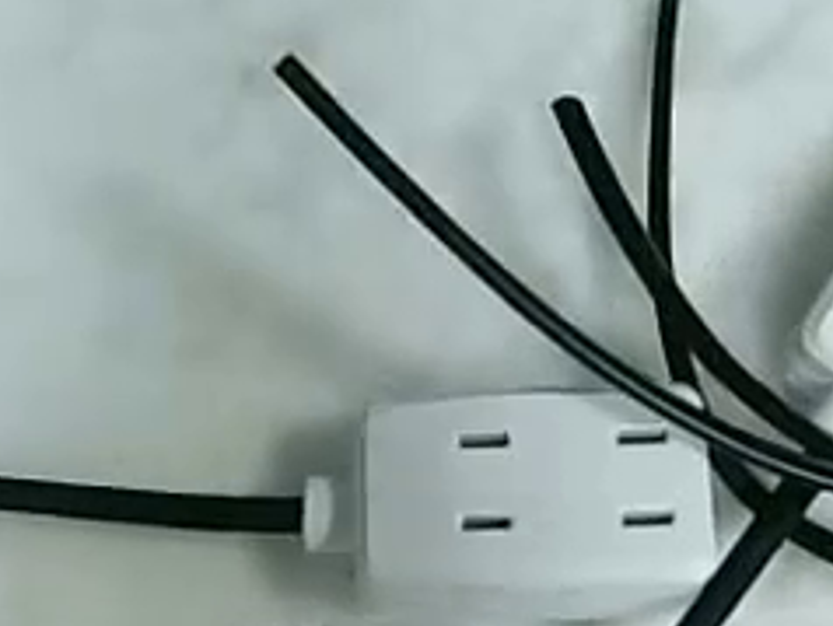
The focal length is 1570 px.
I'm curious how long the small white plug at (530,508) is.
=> 0.047 m
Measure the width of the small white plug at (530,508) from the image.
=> 0.031 m
